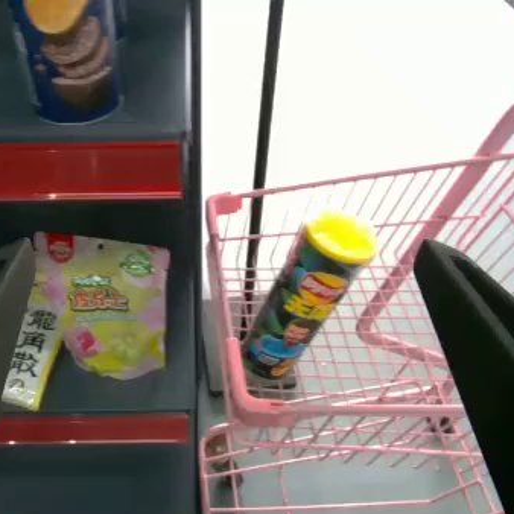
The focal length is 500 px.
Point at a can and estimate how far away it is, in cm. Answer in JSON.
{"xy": [335, 245], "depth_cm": 43.9}
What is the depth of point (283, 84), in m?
2.317
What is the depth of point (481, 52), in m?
2.496
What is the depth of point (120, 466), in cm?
97.4
